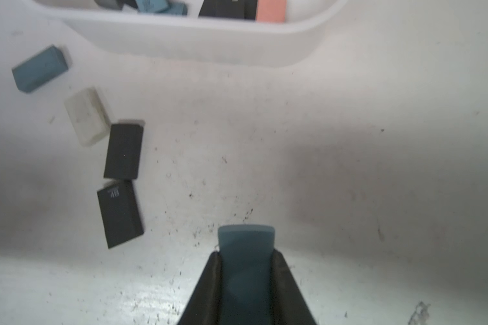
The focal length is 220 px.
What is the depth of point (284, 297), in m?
0.07
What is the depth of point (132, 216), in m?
0.17
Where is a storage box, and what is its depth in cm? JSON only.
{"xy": [187, 40], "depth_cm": 16.2}
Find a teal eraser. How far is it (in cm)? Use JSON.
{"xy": [40, 68], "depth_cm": 20.5}
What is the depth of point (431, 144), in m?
0.17
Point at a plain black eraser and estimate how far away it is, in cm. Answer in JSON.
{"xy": [124, 151], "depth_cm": 18.2}
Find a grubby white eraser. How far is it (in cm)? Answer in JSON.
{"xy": [87, 115], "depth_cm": 19.1}
